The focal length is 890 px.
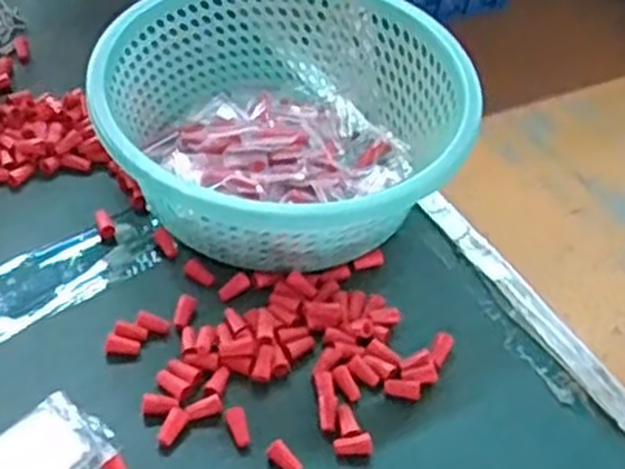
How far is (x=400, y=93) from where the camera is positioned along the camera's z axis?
724mm

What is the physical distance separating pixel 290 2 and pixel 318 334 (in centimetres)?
29.2

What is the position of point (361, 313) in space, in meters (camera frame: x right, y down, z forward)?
(0.034, 0.054, 0.610)

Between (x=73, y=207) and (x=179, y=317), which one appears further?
(x=73, y=207)

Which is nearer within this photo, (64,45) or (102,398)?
(102,398)

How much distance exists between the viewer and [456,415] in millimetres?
574

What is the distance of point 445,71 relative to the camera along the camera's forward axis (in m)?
0.680

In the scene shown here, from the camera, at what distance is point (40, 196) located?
667 mm

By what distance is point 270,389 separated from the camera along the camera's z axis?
1.874ft

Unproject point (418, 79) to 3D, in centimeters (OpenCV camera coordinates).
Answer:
(8.4, -12.3, 70.7)

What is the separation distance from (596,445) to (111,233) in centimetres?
35.9

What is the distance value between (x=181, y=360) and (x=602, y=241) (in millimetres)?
1341

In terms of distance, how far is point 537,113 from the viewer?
6.375ft

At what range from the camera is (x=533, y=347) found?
615 millimetres

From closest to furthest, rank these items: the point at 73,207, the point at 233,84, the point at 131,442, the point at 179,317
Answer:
the point at 131,442 → the point at 179,317 → the point at 73,207 → the point at 233,84

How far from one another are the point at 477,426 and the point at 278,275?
0.168 m

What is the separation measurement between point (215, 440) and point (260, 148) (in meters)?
0.221

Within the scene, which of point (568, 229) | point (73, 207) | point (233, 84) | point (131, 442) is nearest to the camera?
point (131, 442)

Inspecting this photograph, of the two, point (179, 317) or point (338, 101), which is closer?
point (179, 317)

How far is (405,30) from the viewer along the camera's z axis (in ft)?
2.292

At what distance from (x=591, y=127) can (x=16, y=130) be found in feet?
5.429

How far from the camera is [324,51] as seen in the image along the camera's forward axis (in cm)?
75.0

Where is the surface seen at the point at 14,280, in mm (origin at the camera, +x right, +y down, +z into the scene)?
(-208, 32, 611)
